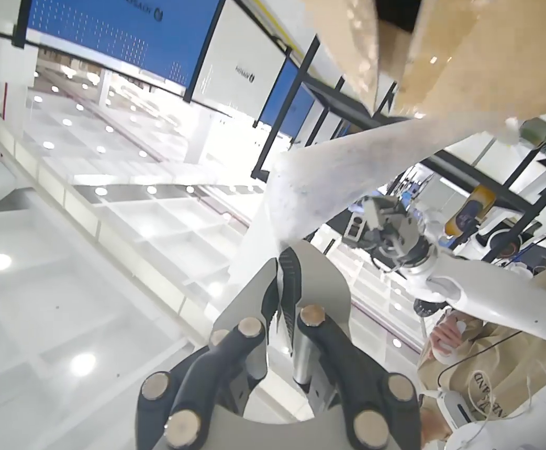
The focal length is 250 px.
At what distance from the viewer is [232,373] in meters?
0.071

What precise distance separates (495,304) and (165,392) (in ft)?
1.899

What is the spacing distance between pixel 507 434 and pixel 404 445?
0.511m

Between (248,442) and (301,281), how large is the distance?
0.181ft

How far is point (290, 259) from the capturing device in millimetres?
109

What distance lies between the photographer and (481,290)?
0.429 meters

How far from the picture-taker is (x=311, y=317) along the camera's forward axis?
0.082 meters

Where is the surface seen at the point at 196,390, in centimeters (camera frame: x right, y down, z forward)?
(-2.0, 4.4, 6.3)

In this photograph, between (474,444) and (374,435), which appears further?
(474,444)

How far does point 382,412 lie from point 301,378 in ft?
0.112

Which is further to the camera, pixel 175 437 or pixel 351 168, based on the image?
pixel 351 168

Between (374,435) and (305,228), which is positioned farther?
(305,228)

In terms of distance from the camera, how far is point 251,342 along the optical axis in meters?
0.077

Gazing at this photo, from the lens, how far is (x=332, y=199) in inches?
4.68

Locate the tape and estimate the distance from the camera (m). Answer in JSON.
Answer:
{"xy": [354, 179], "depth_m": 0.119}

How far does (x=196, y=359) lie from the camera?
0.242ft

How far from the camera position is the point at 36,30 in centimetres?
157.7

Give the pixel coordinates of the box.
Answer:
(485, 48)

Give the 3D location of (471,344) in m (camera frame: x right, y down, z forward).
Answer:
(0.556, 0.337, 0.627)
